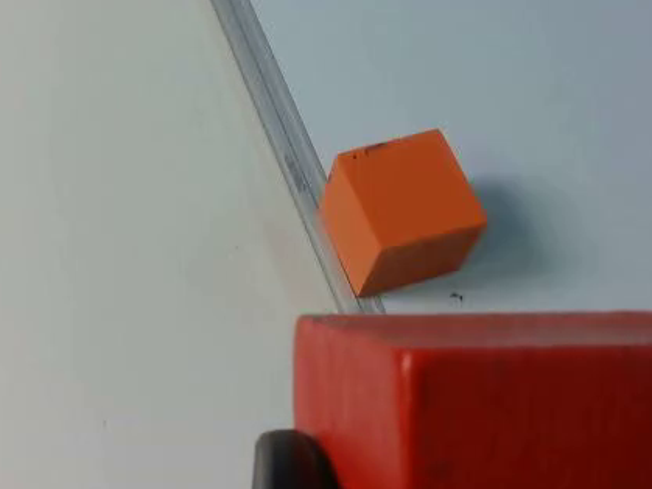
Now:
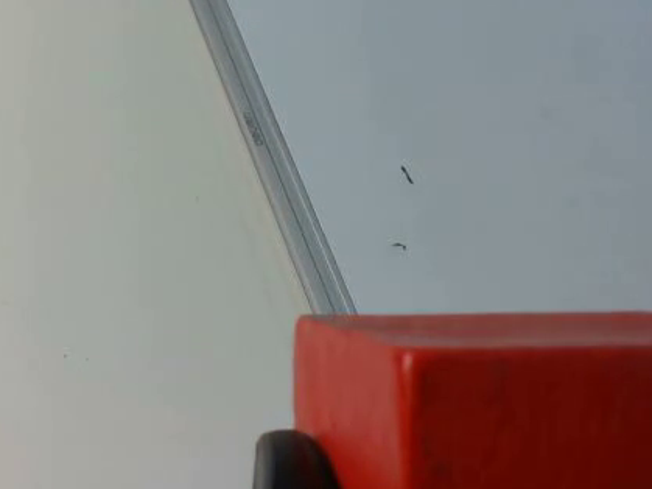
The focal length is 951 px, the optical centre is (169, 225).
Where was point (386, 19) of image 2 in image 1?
[434, 42]
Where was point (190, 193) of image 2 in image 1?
[230, 243]
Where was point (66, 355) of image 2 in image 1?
[103, 427]
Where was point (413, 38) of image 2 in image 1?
[464, 62]
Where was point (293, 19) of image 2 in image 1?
[334, 46]
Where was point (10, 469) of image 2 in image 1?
out of view
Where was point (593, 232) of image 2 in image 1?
out of view
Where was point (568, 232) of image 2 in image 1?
[639, 275]
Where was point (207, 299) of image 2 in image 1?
[251, 361]
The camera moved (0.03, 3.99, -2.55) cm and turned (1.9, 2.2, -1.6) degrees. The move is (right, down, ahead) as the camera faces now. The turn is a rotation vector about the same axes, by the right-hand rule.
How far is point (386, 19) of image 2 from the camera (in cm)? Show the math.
In image 1: (434, 42)
Lens distortion: small
Corrected for the turn = (434, 42) rotated by (-1.9, -2.2, 1.6) degrees = (398, 83)
Parallax in y = 83 − 19 = 64 px
Pixels from centre = 83 − 225 = -142 px
Depth = (focal length × move down − pixels from centre × move ahead) ÷ parallax = (951 × 3.99 − (-142) × (-2.55)) ÷ 64 = (3794.49 − 362.1) ÷ 64 = 3432.39 ÷ 64 = 53.6 cm
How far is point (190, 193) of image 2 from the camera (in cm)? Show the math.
In image 1: (230, 243)
Lens distortion: small
Corrected for the turn = (230, 243) rotated by (-1.9, -2.2, 1.6) degrees = (192, 276)
Parallax in y = 276 − 193 = 83 px
Pixels from centre = 276 − 225 = 51 px
Depth = (focal length × move down − pixels from centre × move ahead) ÷ parallax = (951 × 3.99 − 51 × (-2.55)) ÷ 83 = (3794.49 − (-130.05)) ÷ 83 = 3924.54 ÷ 83 = 47.3 cm
